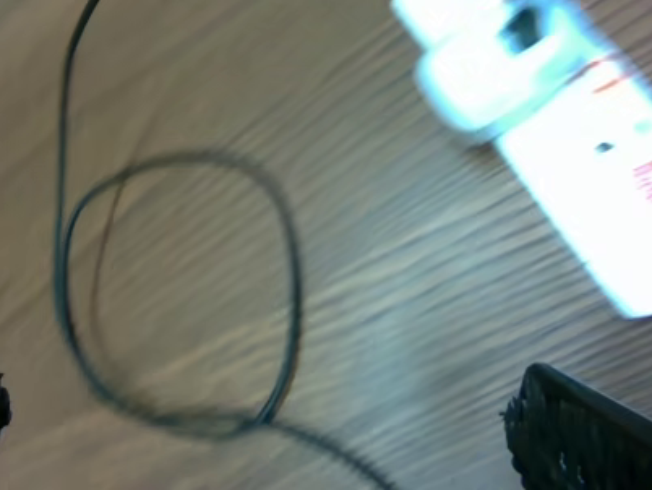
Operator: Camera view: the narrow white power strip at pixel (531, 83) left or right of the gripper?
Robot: Right.
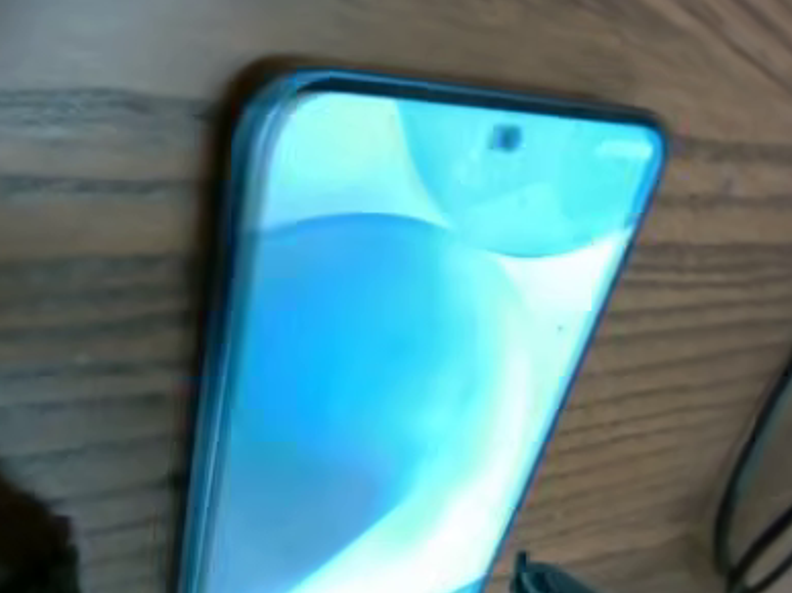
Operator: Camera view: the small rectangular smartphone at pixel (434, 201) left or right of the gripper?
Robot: Right.
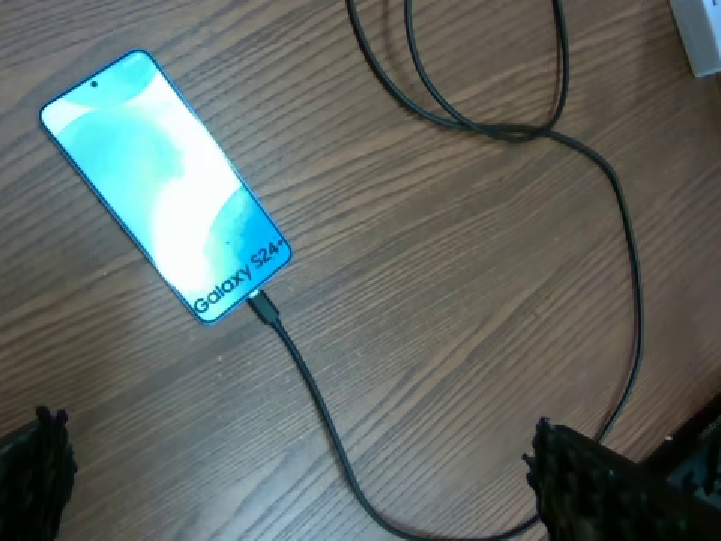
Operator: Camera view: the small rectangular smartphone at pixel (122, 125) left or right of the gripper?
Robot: Left.
